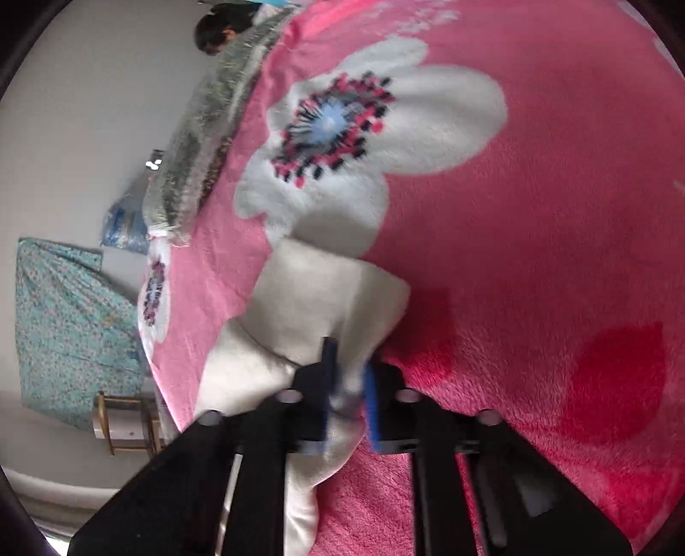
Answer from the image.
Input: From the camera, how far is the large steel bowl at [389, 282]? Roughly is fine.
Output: I'd need a view that shows the large steel bowl, and this one doesn't.
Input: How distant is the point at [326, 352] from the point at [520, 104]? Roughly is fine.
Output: about 166 mm
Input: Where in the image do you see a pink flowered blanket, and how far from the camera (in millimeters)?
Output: [514, 256], 98 mm
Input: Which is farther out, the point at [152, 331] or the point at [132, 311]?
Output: the point at [132, 311]
